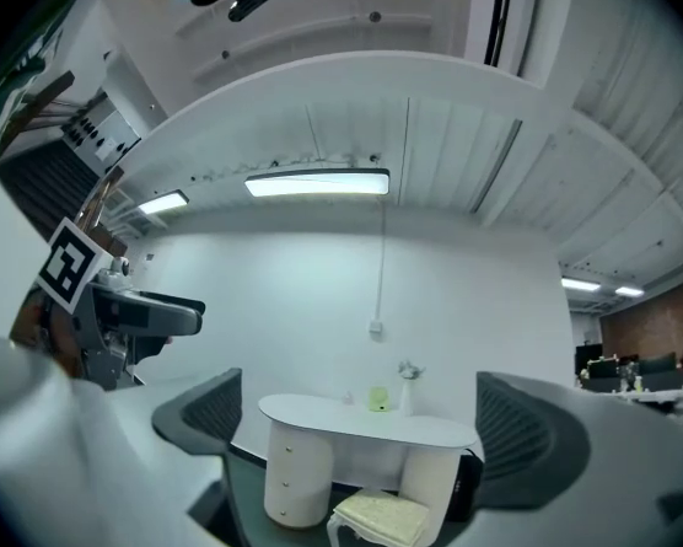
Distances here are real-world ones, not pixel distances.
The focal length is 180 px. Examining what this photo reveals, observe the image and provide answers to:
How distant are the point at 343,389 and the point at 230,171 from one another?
2.235 m

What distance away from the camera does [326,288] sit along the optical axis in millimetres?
1555

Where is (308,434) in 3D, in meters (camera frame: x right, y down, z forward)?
(-0.163, 0.750, 0.700)

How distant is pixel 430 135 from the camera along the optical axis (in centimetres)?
107.7

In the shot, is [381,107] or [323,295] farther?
[323,295]

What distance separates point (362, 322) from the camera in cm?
138.8

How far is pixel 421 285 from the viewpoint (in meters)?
1.424

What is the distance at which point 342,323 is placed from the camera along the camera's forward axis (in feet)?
4.635

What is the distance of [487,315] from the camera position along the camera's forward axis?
122.6 cm

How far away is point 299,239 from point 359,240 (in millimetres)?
598

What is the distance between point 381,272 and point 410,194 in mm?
826

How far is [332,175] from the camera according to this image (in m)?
1.201

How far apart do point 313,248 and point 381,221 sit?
699 millimetres

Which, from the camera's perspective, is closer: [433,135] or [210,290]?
[433,135]

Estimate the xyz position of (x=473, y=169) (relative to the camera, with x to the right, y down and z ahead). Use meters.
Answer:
(1.076, -0.875, 1.207)

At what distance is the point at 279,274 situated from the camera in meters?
1.685

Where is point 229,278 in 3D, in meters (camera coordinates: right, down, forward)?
(-1.165, 0.047, 1.777)

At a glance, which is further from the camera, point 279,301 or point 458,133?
point 279,301

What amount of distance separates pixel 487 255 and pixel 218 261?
109.27 inches

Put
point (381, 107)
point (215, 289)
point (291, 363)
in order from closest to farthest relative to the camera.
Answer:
point (381, 107), point (291, 363), point (215, 289)

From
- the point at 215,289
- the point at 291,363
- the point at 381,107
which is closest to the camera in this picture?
the point at 381,107

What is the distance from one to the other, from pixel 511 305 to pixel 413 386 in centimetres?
111.1

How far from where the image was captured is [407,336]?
1.290 m
